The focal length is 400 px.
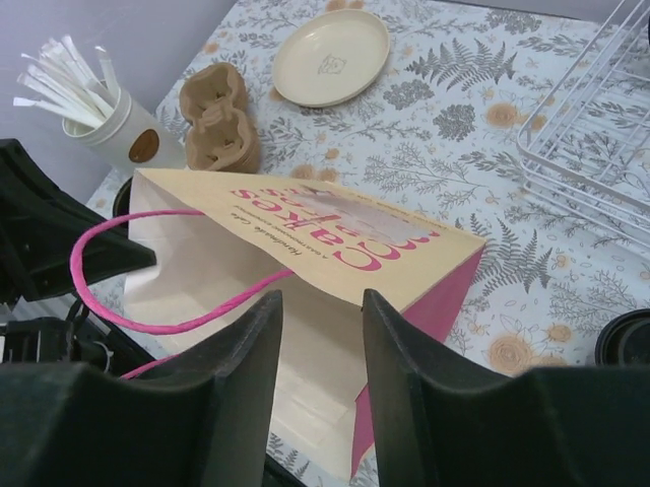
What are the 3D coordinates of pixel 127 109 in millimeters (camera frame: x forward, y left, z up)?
(570, 285, 200)

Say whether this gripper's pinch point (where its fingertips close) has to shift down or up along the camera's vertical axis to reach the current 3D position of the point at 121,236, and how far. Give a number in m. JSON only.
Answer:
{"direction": "up", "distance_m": 0.027}

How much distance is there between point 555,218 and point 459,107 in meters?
0.206

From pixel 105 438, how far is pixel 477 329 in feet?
1.496

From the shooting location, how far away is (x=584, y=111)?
498mm

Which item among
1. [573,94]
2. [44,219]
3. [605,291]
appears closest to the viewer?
[44,219]

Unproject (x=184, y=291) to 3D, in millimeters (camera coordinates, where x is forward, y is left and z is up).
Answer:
(326, 116, -36)

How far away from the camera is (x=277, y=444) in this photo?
18.36 inches

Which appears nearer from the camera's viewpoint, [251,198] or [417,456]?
[417,456]

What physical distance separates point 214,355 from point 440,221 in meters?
0.453

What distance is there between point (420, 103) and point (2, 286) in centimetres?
53.2

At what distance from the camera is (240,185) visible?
323 mm

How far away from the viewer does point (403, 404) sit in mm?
73

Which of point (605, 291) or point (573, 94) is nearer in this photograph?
point (605, 291)

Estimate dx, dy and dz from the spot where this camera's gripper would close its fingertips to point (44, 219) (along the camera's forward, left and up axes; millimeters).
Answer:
(109, 182, 38)

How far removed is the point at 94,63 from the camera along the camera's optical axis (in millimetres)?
690

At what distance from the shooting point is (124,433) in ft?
0.134

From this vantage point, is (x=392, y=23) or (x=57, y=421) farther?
(x=392, y=23)

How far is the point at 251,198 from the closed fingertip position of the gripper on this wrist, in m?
0.169

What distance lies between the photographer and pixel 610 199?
450mm

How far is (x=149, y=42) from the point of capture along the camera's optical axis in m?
0.749

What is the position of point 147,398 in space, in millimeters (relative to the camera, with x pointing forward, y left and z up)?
(42, 19, -16)

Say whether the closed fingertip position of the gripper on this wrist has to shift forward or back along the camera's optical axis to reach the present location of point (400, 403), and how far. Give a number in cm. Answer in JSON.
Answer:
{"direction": "back", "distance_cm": 7.4}

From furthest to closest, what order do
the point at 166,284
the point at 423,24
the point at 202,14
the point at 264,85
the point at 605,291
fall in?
the point at 202,14 → the point at 264,85 → the point at 423,24 → the point at 605,291 → the point at 166,284

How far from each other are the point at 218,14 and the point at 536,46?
2.069ft

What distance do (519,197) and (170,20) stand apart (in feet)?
2.342

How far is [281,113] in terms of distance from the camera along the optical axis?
0.661 metres
